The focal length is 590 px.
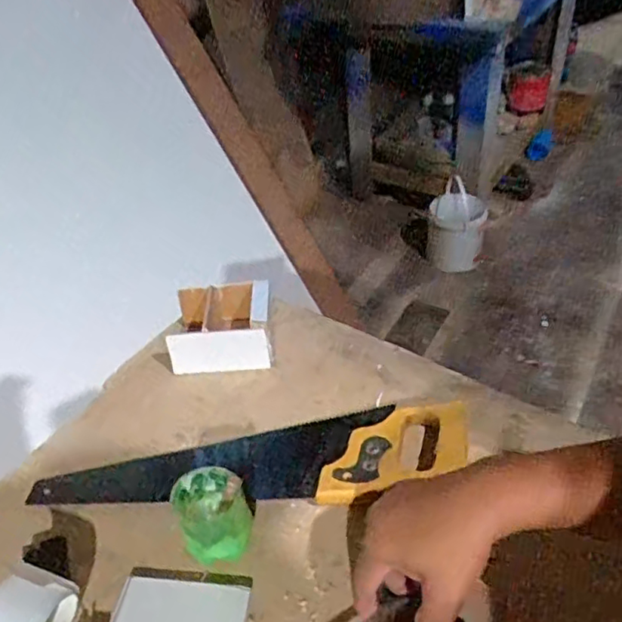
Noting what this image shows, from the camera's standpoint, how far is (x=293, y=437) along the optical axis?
1.932ft

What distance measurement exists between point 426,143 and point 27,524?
489mm

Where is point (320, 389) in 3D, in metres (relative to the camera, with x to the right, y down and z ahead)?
(0.010, 0.086, 0.646)

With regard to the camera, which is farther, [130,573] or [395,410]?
[395,410]

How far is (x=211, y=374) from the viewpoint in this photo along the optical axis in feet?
2.204

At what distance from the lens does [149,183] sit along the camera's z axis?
4.286 ft

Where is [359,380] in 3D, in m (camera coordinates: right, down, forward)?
(0.053, 0.076, 0.647)

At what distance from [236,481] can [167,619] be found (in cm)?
11.9

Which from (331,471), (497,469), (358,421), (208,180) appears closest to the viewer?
(497,469)

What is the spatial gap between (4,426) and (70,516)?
0.455 m

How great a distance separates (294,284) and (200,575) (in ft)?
3.300

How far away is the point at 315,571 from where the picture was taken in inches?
19.51

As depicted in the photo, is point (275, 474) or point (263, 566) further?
point (275, 474)

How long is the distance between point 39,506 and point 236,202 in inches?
35.48

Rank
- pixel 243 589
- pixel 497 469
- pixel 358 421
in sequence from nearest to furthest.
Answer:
pixel 497 469 < pixel 243 589 < pixel 358 421

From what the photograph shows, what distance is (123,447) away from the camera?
0.604 metres

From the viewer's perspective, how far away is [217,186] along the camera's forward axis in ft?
4.301

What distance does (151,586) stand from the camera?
48.0 cm

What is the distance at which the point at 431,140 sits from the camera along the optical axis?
17.94 inches

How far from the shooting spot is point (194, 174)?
131.8 cm

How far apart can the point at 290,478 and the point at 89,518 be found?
18.5 centimetres

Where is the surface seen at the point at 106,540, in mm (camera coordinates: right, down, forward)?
(-179, 202, 522)

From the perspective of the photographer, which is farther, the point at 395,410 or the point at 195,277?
the point at 195,277
